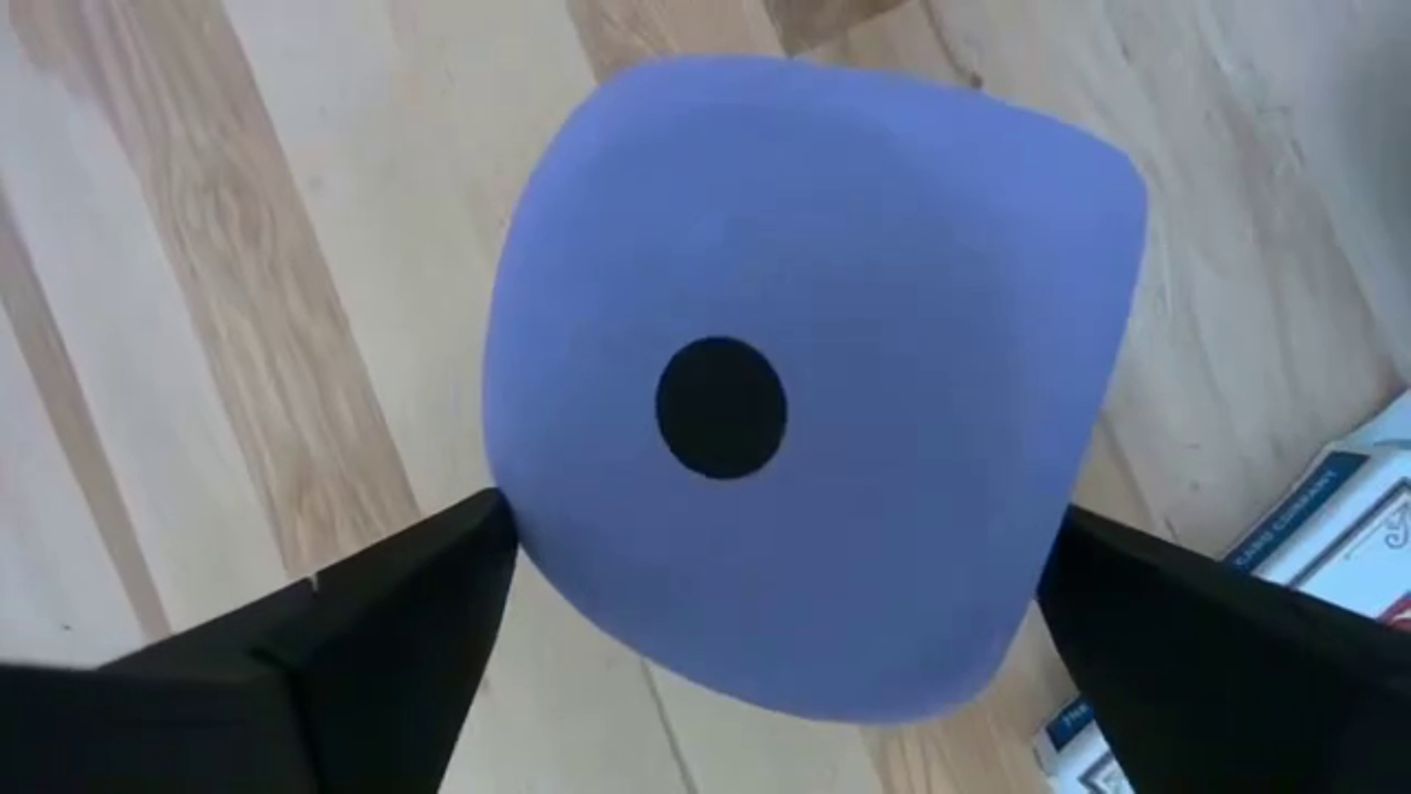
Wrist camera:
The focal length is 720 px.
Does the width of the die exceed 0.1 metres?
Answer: nope
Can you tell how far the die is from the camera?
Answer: 0.084 metres
